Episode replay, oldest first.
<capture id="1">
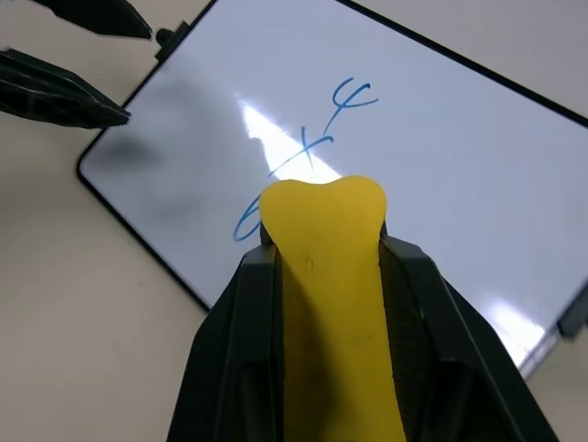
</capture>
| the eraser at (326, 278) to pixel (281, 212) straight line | 21 millimeters |
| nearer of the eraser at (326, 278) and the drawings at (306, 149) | the eraser |
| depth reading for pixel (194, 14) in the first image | 271 millimeters |
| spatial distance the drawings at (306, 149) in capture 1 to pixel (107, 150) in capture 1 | 138 millimeters |
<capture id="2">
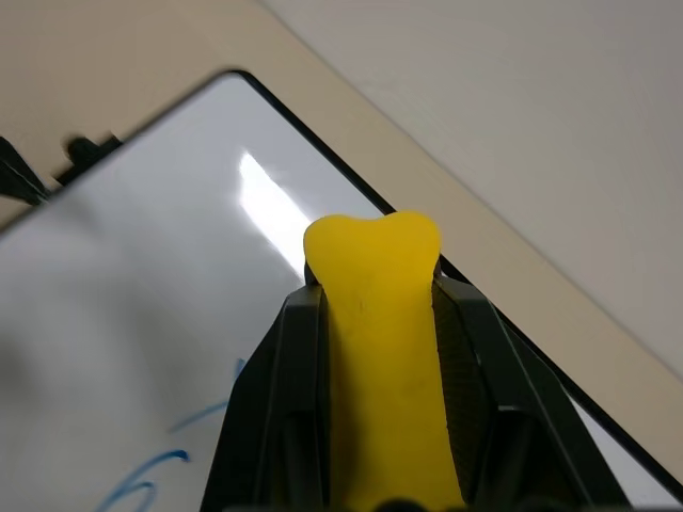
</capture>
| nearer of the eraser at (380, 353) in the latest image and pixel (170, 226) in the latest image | the eraser at (380, 353) in the latest image |
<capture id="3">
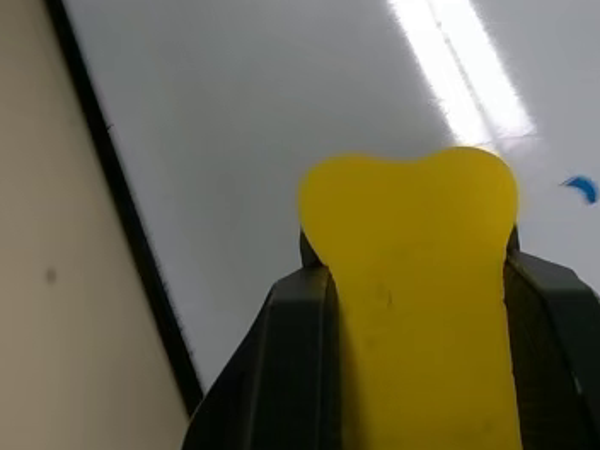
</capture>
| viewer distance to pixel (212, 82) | 141 millimeters |
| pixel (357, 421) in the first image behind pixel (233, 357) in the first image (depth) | 22 millimeters |
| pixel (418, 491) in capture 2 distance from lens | 79 millimeters |
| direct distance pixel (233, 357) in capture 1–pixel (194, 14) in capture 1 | 274 millimeters |
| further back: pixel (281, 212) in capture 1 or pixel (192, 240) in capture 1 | pixel (192, 240) in capture 1 |
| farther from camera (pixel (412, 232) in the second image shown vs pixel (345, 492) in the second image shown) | pixel (412, 232) in the second image shown |
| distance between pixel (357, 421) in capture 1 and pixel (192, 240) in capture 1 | 168 millimeters |
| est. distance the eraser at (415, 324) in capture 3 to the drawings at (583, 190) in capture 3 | 53 millimeters |
